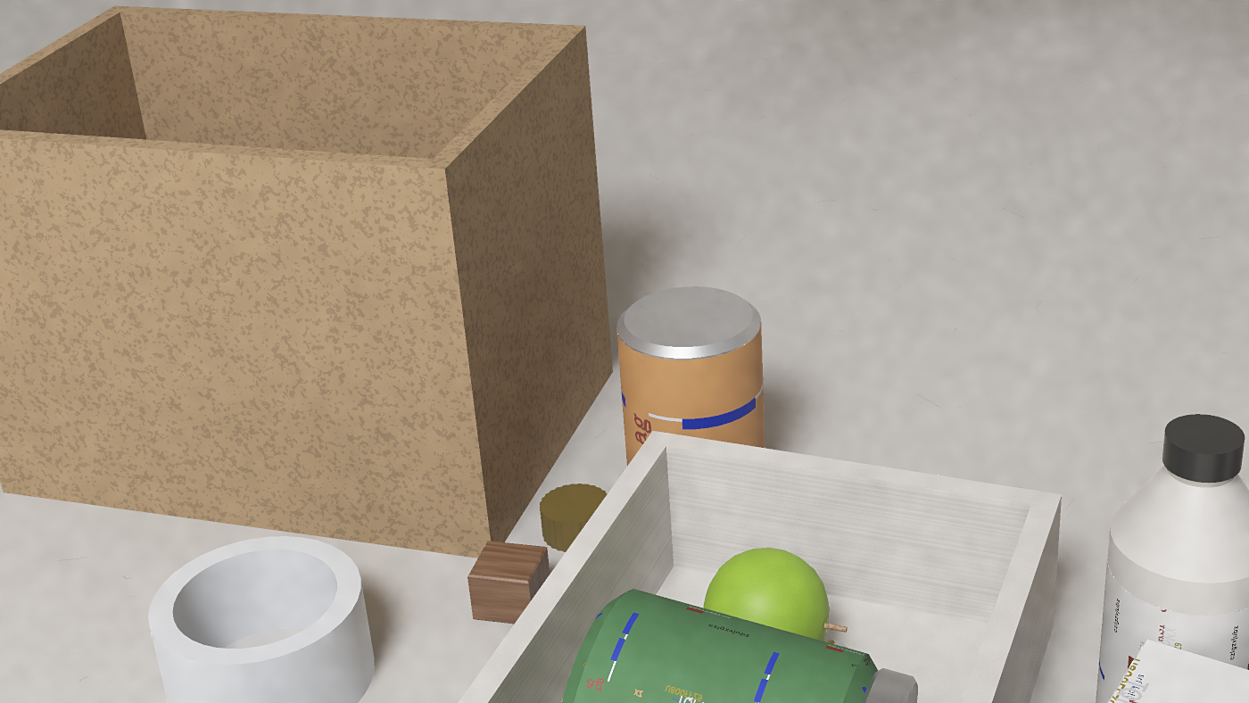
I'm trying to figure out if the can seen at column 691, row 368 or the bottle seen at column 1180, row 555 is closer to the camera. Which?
bottle

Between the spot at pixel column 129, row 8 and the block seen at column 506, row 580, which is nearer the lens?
block seen at column 506, row 580

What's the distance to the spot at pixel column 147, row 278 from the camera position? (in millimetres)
907

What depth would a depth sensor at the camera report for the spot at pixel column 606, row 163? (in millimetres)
1376

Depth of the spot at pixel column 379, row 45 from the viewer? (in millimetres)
1019

